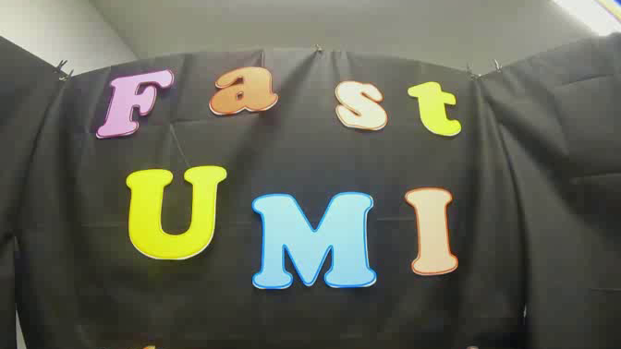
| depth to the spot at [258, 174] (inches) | 33.3 |
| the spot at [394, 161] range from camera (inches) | 35.6 |
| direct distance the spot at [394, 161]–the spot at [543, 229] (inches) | 22.1 |
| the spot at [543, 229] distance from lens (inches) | 28.2 |
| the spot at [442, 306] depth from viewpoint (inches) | 30.1 |
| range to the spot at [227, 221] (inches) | 31.2 |
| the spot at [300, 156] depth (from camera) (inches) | 34.6 |
